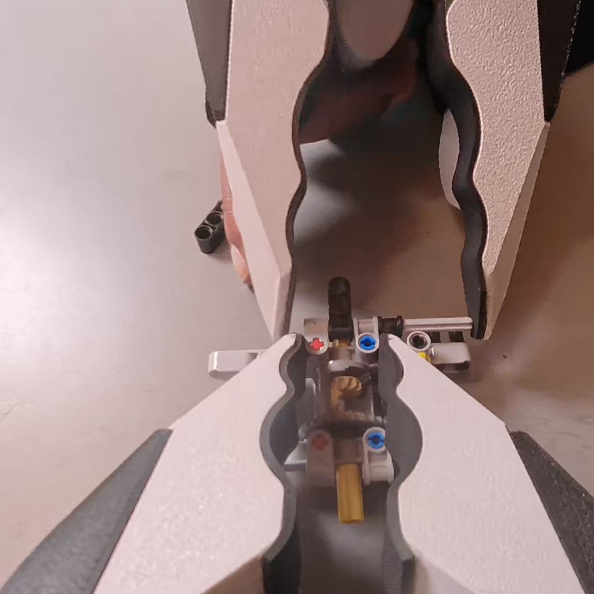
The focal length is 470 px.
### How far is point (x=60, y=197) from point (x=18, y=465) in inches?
4 in

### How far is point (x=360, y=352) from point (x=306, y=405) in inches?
1 in

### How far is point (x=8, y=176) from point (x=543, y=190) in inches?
9 in

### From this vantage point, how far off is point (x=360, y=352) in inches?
6 in

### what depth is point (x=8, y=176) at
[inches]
9 in

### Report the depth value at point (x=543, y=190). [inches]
8 in

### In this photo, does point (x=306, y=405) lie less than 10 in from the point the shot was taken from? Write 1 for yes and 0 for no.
1

